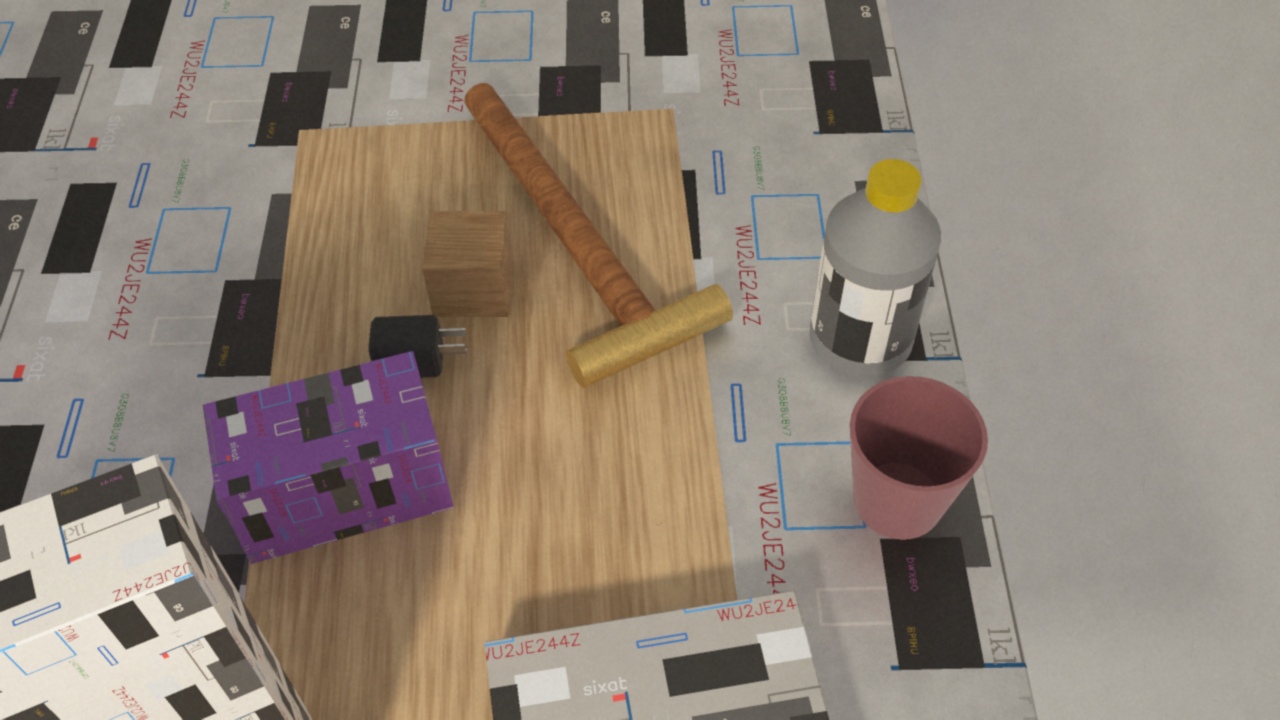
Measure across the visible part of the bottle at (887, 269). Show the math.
True span ≈ 6.6 cm
Edge pixels: (821, 253), (929, 280)
Apparent span = √((929 − 821)² + (280 − 253)²) = 111 px
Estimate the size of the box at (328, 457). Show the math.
True span ≈ 12.2 cm
Edge pixels: (214, 487), (434, 431)
Apparent span = √((434 − 214)² + (487 − 431)²) = 227 px
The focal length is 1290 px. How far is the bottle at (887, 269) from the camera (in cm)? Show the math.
Distance from the camera = focal length × true span ÷ apparent span = 1290 × 6.6 ÷ 111 = 76.7 cm
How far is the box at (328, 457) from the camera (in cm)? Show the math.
Distance from the camera = focal length × true span ÷ apparent span = 1290 × 12.2 ÷ 227 = 69.3 cm
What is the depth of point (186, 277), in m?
0.888
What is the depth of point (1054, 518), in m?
1.804
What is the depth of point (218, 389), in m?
0.832
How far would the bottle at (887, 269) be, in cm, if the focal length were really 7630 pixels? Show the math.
Distance from the camera = focal length × true span ÷ apparent span = 7630 × 6.6 ÷ 111 = 453.7 cm
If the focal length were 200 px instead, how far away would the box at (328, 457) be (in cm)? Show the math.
Distance from the camera = focal length × true span ÷ apparent span = 200 × 12.2 ÷ 227 = 10.7 cm
